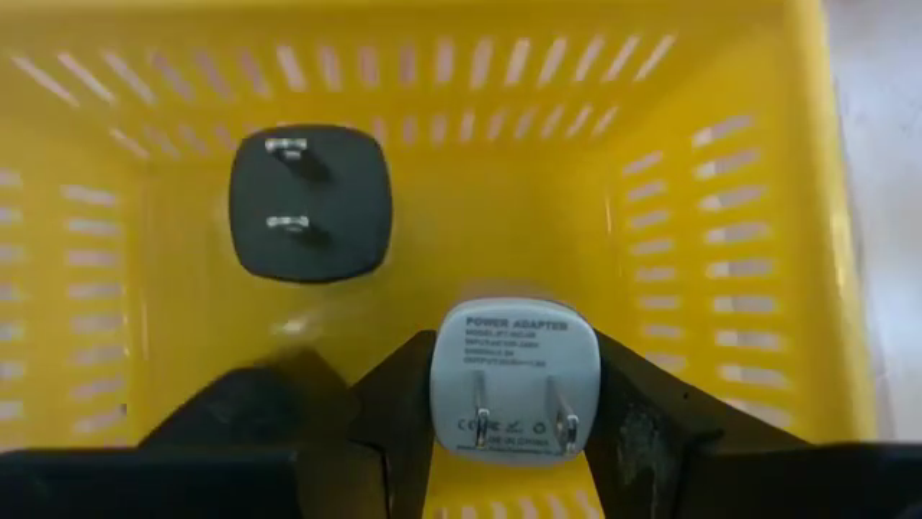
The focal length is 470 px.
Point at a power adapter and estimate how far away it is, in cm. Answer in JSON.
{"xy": [513, 375], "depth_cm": 8.0}
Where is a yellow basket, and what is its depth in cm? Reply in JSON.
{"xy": [602, 131], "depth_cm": 12.0}
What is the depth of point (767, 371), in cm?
8.8
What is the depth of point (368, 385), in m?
0.075
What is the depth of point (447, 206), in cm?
13.0
